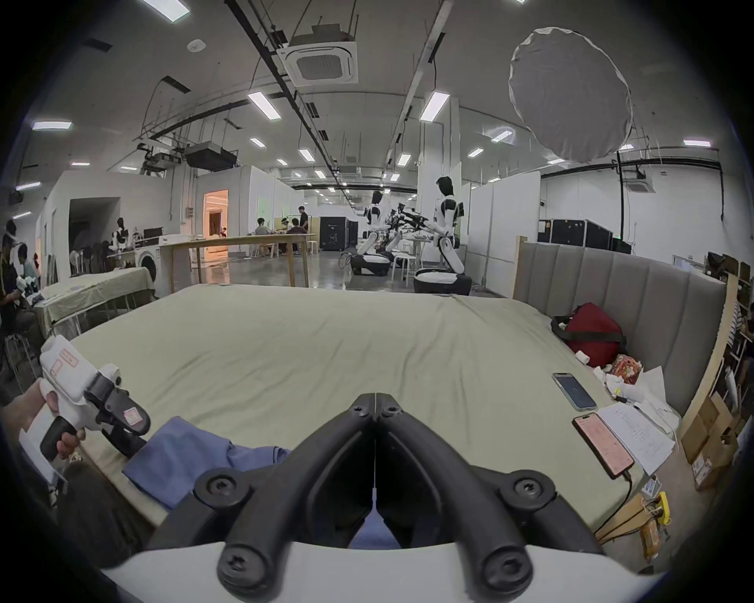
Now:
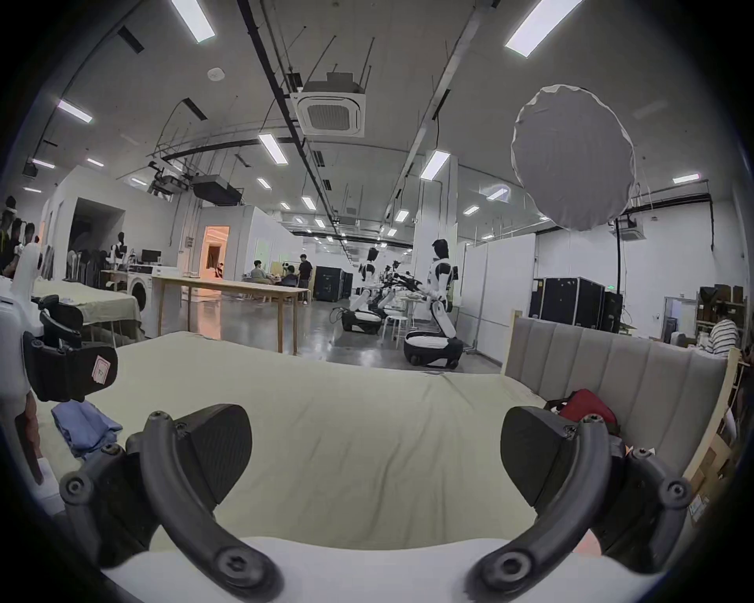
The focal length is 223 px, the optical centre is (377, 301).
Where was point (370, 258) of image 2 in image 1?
[374, 202]
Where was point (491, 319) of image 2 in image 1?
[499, 256]
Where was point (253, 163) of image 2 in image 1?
[244, 124]
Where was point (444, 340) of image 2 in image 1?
[453, 276]
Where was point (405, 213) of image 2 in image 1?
[407, 157]
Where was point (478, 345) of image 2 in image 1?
[487, 283]
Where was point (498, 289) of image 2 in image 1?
[504, 227]
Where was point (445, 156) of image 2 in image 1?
[445, 96]
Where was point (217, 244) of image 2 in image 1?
[217, 210]
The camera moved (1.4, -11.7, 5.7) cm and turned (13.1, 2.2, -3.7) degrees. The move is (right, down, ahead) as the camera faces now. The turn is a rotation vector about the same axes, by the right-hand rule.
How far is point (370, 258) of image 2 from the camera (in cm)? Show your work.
Same point in image 1: (374, 202)
Lens distortion: small
Corrected for the turn = (374, 202) rotated by (-13.1, -2.2, 3.7) degrees = (370, 258)
Shift in x = 370 - 370 = 0 px, too small to triangulate
Estimated depth ~ 400.1 cm
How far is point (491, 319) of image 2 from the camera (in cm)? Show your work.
Same point in image 1: (499, 256)
Lens distortion: too large to triangulate
Estimated depth ~ 297.9 cm
